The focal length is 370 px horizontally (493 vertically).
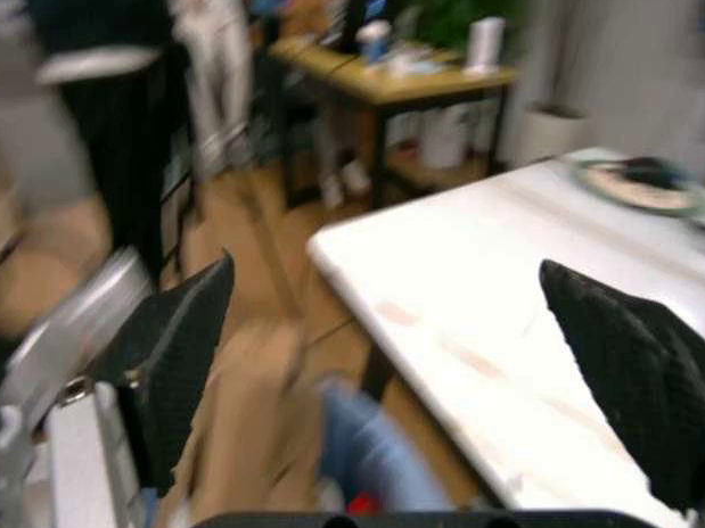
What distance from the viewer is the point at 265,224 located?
2.220 m

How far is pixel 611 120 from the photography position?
2263mm

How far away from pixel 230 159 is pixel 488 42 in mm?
1828

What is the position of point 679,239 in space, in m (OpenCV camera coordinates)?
(0.523, -0.029, 0.589)

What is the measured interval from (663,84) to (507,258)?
7.345ft

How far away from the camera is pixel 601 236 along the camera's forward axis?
0.589m

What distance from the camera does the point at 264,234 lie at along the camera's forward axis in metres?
2.133

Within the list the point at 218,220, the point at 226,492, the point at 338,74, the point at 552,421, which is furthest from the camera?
the point at 218,220

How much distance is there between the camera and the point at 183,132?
3.265ft

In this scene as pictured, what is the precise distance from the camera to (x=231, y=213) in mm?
2290

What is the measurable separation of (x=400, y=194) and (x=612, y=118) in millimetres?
1332

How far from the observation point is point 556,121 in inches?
85.33

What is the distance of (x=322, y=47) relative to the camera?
189.7cm

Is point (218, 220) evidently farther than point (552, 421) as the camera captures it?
Yes

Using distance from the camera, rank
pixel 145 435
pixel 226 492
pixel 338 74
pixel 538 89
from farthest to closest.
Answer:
pixel 538 89 > pixel 338 74 > pixel 226 492 > pixel 145 435

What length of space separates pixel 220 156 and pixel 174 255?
1822 millimetres

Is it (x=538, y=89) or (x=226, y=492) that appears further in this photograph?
(x=538, y=89)

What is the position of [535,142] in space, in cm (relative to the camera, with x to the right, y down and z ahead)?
(111.8, -55.4, 224.7)

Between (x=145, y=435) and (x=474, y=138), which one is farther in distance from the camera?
(x=474, y=138)

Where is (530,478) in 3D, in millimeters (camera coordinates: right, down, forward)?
(146, 132, 301)

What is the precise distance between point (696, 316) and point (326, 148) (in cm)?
189.2

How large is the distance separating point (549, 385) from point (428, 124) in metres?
2.616

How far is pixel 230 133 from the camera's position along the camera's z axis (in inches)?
104.15
